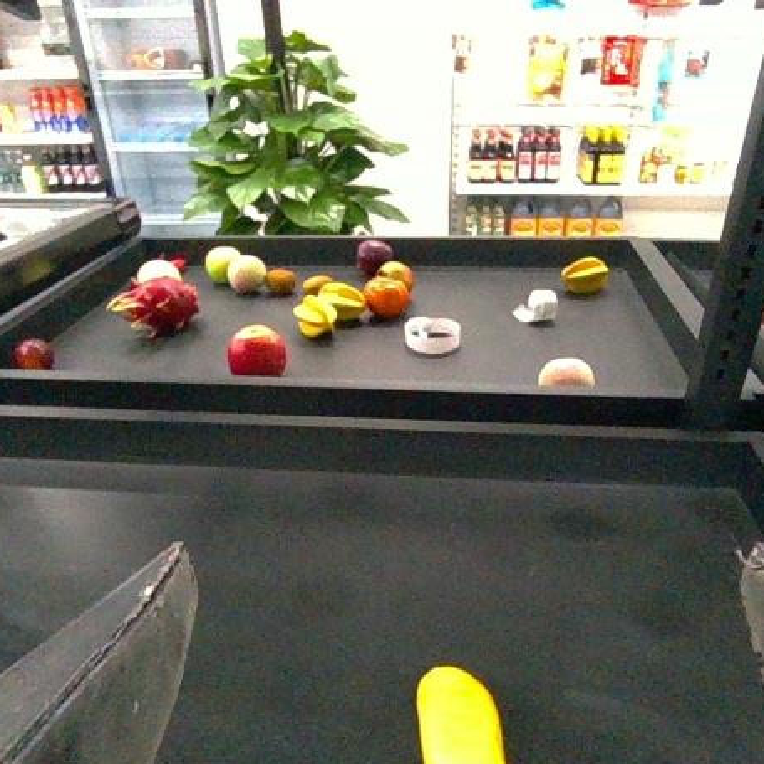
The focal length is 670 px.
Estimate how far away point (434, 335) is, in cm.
118.0
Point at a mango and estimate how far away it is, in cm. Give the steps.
Location: (463, 734)
Endpoints: (419, 744), (501, 730)
Size in the image = sqrt((501 - 419)**2 + (744 - 730)**2) = 83 px
True size ~ 6.3 cm
Depth = focal length * true size / size in the image = 670 * 6.3 / 83 = 50.9 cm
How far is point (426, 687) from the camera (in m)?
0.532
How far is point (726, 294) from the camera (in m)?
0.735
